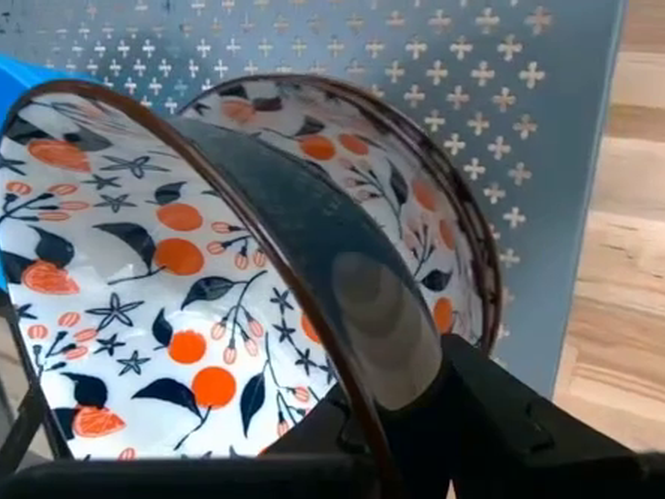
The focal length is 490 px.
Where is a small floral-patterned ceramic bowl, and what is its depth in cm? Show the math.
Pixel: (190, 249)
Opposite edges: (5, 272), (474, 259)
Apparent size = √((474 − 5)² + (272 − 259)²) = 469 px
Actual size ≈ 14.2 cm
Depth = focal length × actual size / apparent size = 490 × 14.2 / 469 = 14.8 cm
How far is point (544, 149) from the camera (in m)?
0.163
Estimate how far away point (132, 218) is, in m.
0.146
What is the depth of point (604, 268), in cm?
30.2
